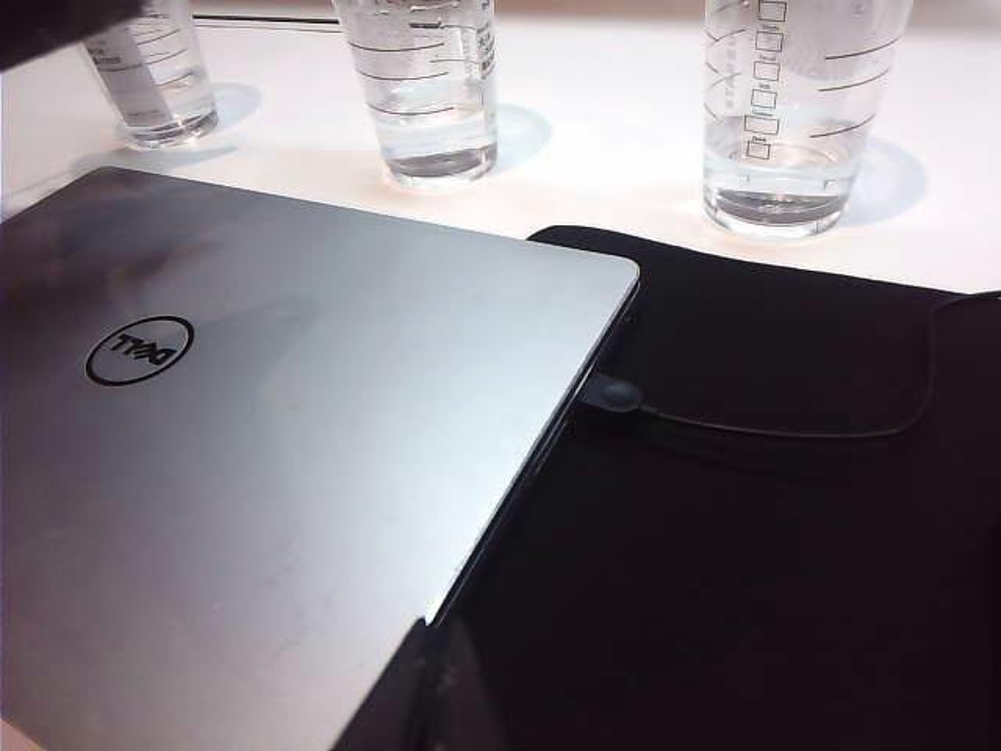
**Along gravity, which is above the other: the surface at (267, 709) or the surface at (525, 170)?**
the surface at (267, 709)

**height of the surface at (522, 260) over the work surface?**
roughly 27 millimeters

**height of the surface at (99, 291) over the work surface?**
roughly 25 millimeters

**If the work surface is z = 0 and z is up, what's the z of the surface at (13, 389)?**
roughly 25 millimeters

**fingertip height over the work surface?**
roughly 99 millimeters

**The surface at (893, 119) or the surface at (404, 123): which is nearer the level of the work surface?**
the surface at (893, 119)

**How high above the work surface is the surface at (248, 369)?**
roughly 25 millimeters

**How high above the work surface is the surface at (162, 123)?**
roughly 17 millimeters

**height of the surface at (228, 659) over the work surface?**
roughly 25 millimeters

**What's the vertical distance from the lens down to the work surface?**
roughly 190 millimeters

